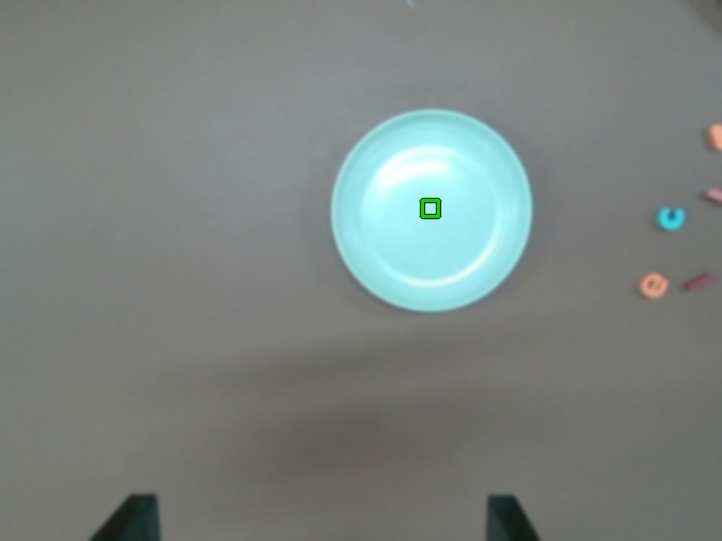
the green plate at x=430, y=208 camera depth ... 56.8 centimeters
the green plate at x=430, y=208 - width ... 19.7 centimeters
